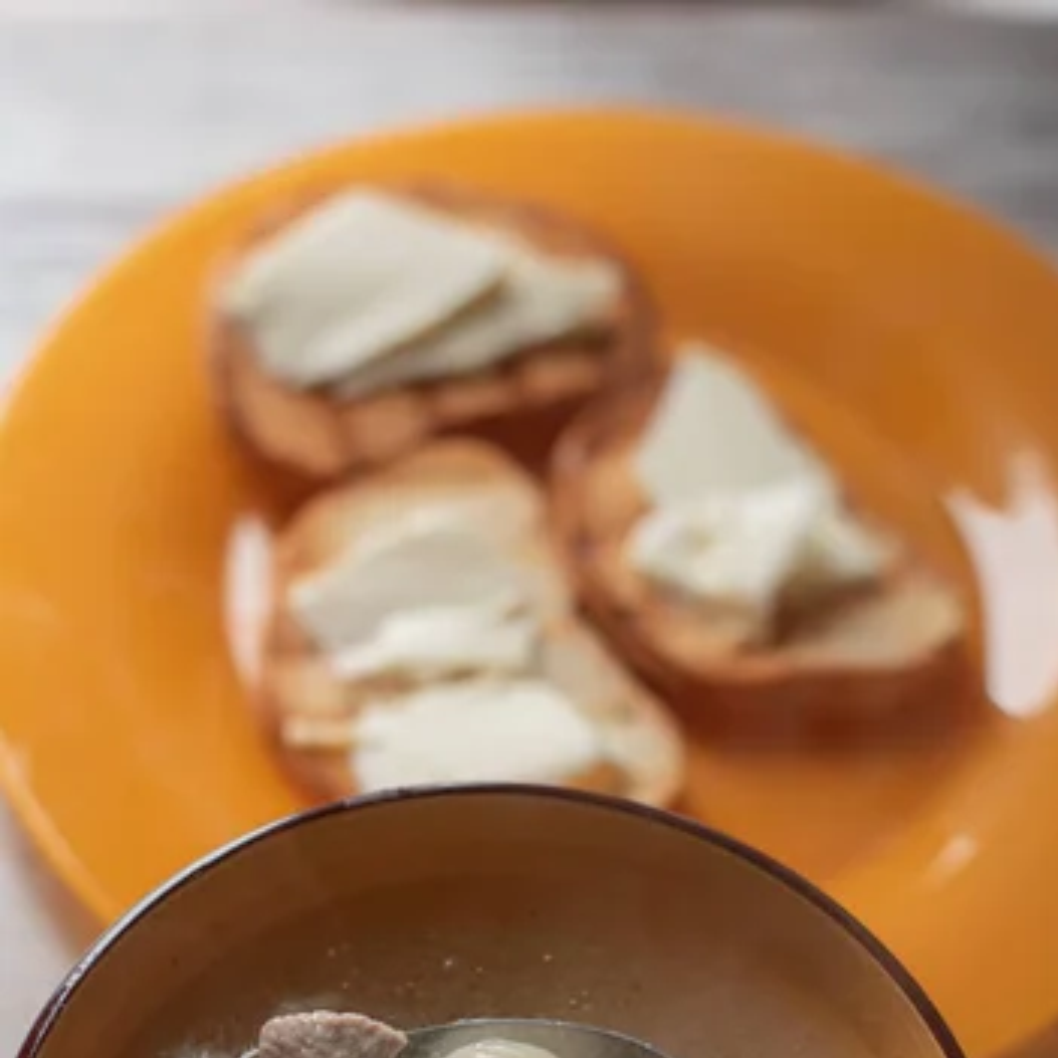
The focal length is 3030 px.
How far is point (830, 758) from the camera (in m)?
0.483
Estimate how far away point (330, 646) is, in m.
0.477
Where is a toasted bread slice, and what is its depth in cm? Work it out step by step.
Location: (435, 405)
Edge pixels: (227, 417), (652, 308)
Span in pixels = √((652 − 227)² + (417 − 308)²) = 439 px
Actual span ≈ 7.4 cm
Depth = focal length × actual span ÷ span in pixels = 3030 × 7.4 ÷ 439 = 51.1 cm
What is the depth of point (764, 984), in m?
0.372
